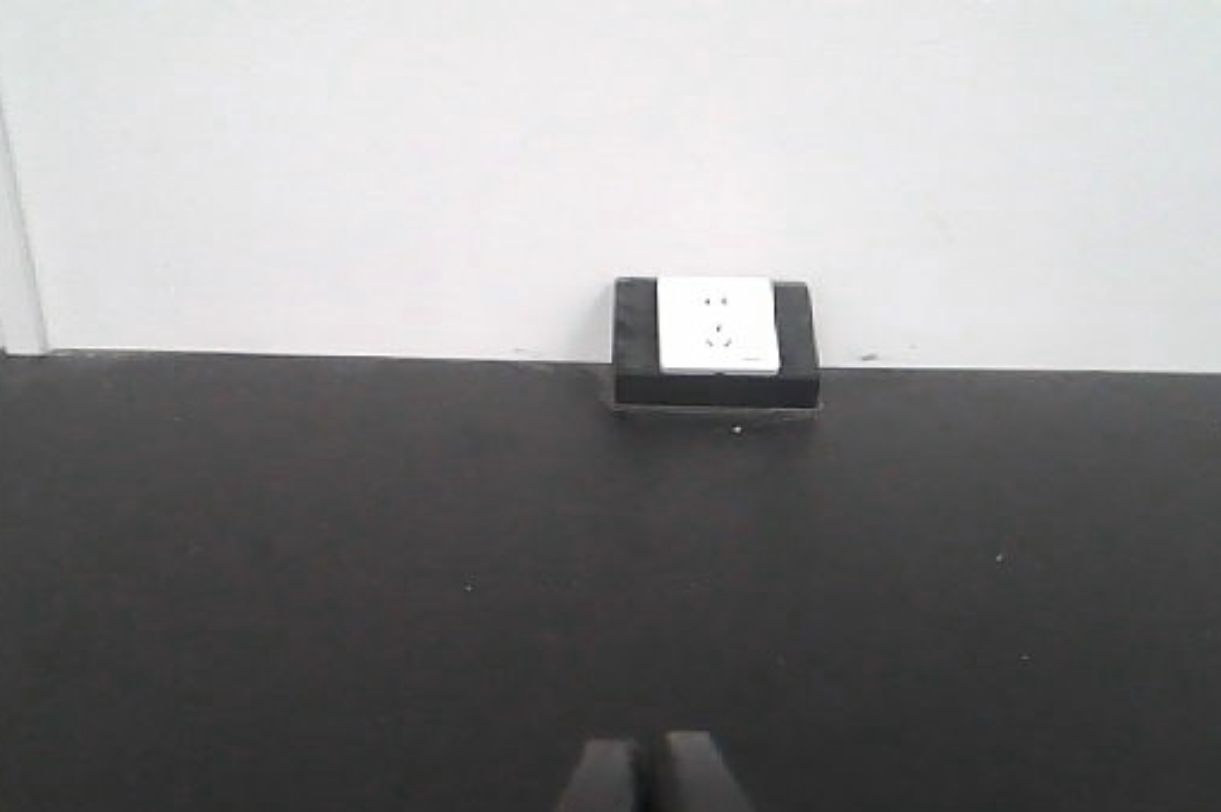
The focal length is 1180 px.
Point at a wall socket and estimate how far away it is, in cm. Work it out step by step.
Location: (715, 321)
Edges: (660, 325), (775, 325)
Apparent span = 775 − 660 = 115 px
Actual span ≈ 8.3 cm
Depth = focal length × actual span / apparent span = 1180 × 8.3 / 115 = 85.2 cm
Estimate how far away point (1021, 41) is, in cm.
81.0
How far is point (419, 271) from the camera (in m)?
0.87
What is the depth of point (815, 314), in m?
0.90
